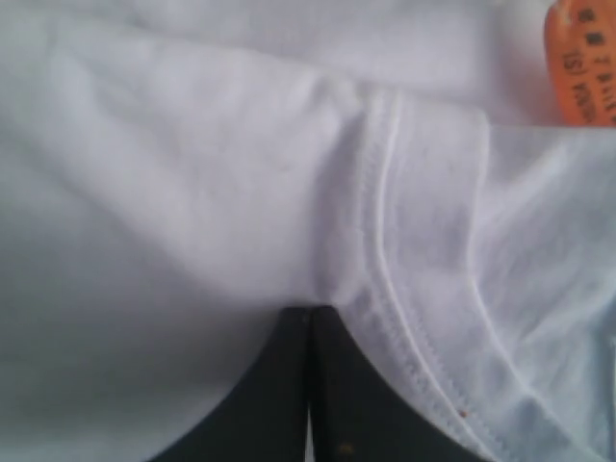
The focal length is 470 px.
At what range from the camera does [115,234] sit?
103 mm

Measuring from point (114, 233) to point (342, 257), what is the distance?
0.174 ft

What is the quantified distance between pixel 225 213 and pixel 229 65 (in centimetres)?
3.5

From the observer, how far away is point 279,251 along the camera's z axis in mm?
115

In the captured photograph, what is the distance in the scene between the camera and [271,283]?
4.51 inches

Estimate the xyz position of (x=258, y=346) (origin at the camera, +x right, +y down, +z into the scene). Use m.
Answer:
(-0.012, 0.033, 0.115)

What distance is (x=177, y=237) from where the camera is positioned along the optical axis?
0.349 ft

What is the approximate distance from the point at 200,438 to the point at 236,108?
73mm

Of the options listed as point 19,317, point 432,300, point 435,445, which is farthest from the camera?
point 432,300

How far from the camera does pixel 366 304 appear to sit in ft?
0.389

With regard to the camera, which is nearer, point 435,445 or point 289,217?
point 435,445

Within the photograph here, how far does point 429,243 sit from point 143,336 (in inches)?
2.91

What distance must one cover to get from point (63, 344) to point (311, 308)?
55 mm

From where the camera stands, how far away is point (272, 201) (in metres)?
0.114

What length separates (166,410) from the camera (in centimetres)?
10.9

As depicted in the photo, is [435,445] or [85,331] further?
[85,331]

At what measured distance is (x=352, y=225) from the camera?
0.388ft

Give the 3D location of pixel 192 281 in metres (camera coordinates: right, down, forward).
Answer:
(-0.026, 0.016, 0.108)

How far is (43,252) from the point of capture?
9.9cm

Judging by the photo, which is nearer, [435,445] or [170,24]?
[435,445]

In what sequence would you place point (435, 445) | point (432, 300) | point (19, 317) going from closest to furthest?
point (435, 445) < point (19, 317) < point (432, 300)

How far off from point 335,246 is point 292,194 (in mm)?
17

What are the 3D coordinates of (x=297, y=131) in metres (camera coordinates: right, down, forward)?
(-0.002, -0.020, 0.116)
